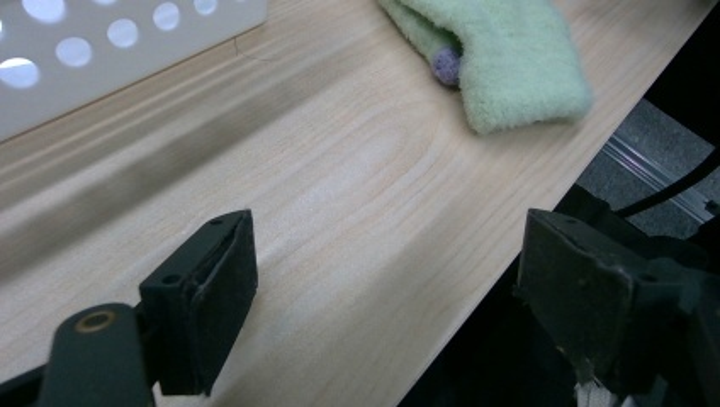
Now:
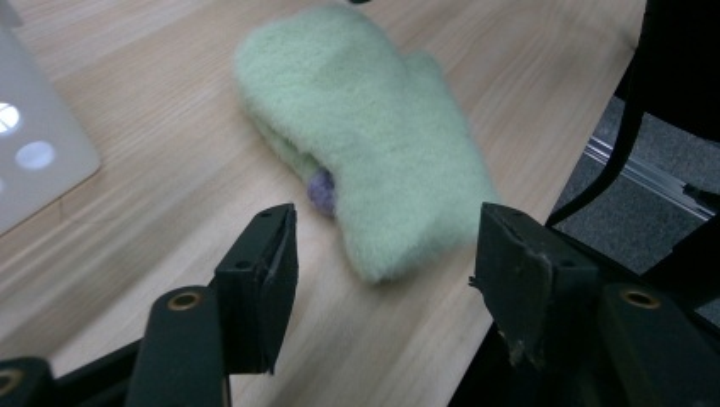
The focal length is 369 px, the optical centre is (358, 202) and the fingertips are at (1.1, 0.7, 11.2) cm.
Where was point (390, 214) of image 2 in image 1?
[508, 78]
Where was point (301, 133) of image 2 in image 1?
[441, 7]
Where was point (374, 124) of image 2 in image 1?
[497, 13]
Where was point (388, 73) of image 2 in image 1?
out of view
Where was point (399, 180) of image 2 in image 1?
[515, 57]
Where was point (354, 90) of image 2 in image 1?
out of view
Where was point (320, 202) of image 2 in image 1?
[444, 70]
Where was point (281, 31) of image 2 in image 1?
out of view
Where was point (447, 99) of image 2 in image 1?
[553, 8]
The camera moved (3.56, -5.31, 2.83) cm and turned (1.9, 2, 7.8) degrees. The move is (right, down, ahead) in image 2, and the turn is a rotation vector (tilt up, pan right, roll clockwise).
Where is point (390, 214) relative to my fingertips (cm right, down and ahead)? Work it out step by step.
Same point in image 1: (508, 78)
Lens distortion: small
Without the rotation = (508, 78) rotated by (-1.9, -2, -7.8) degrees = (475, 75)
Shift in y = 75 - 214 = -139 px
Pixels from centre = 75 - 202 = -127 px
Depth = (focal length × move down - pixels from centre × move ahead) / shift = (369 × (-5.31) - (-127) × 2.83) / (-139) = (-1959.39 - (-359.41)) / (-139) = -1599.98 / (-139) = 11.5 cm
Right of the camera = (x - centre x) × depth / focal length = (390 - 358) × 11.5 / 369 = 1.0 cm
Down from the camera = (y - centre y) × depth / focal length = (214 - 202) × 11.5 / 369 = 0.4 cm
Offset = (right, down, depth) - fingertips = (1.0, 0.4, 11.5) - (1.1, 0.7, 11.2) = (-0.1, -0.3, 0.3) cm
Between the fingers? yes
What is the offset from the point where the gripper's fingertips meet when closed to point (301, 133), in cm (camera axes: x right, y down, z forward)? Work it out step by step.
Same point in image 1: (441, 7)
Lens distortion: small
Without the rotation = (441, 7) rotated by (-1.9, -2, -7.8) degrees = (401, 15)
Shift in y = 15 - 133 = -118 px
Pixels from centre = 15 - 202 = -187 px
Depth = (focal length × move down - pixels from centre × move ahead) / shift = (369 × (-5.31) - (-187) × 2.83) / (-118) = (-1959.39 - (-529.21)) / (-118) = -1430.18 / (-118) = 12.1 cm
Right of the camera = (x - centre x) × depth / focal length = (301 - 358) × 12.1 / 369 = -1.9 cm
Down from the camera = (y - centre y) × depth / focal length = (133 - 202) × 12.1 / 369 = -2.3 cm
Offset = (right, down, depth) - fingertips = (-1.9, -2.3, 12.1) - (1.1, 0.7, 11.2) = (-3.0, -3.0, 0.9) cm
Between the fingers? no
